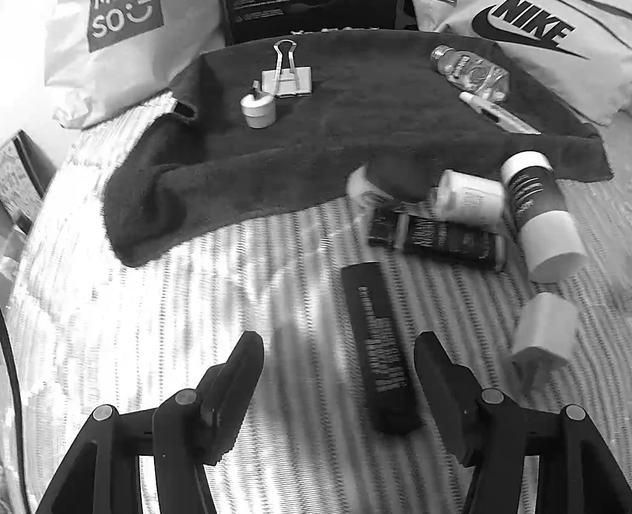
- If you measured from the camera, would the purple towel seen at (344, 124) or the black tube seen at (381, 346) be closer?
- The black tube.
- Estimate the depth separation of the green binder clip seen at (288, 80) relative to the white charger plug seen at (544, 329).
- 12.8 cm.
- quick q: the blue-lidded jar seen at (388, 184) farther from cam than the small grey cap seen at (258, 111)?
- No.
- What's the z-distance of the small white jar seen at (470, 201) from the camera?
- 13.9 cm.
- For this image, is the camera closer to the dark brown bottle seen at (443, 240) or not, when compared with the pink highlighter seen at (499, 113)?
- Yes.
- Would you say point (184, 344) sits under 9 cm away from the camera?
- No.
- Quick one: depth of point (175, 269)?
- 16.1 cm.
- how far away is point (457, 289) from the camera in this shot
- 14.0 cm.
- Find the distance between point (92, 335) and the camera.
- 14.2 cm.
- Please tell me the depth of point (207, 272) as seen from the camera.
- 15.8 cm.
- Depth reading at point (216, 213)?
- 16.5 cm.
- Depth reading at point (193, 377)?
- 12.8 cm.
